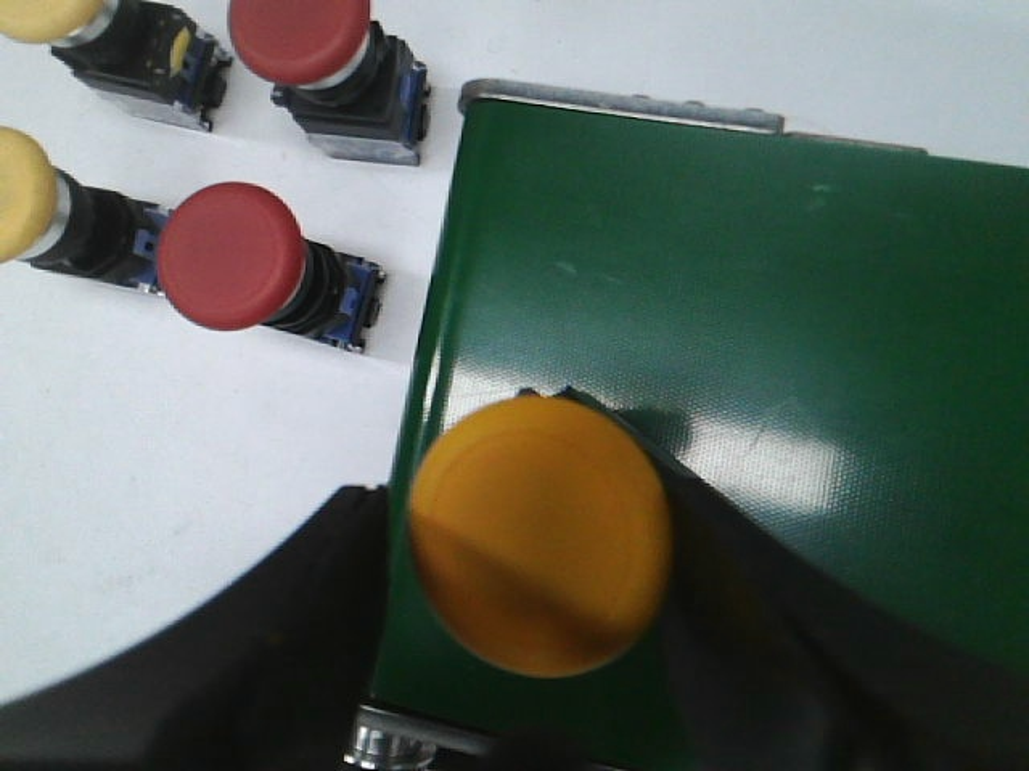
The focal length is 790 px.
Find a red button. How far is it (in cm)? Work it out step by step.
Location: (233, 248)
Opposite edges: (158, 256), (304, 256)
Size in pixels = 304 − 158 = 146 px
Real size ≈ 3.7 cm
Distance from the camera = focal length × real size ÷ size in pixels = 790 × 3.7 ÷ 146 = 20.0 cm
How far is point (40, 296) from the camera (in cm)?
28.9
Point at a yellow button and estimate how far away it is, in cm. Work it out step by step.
Location: (541, 521)
Opposite edges: (505, 402), (579, 672)
Size in pixels = √((579 − 505)² + (672 − 402)²) = 280 px
Real size ≈ 3.8 cm
Distance from the camera = focal length × real size ÷ size in pixels = 790 × 3.8 ÷ 280 = 10.7 cm
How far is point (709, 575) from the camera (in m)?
0.099
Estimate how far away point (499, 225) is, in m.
0.196
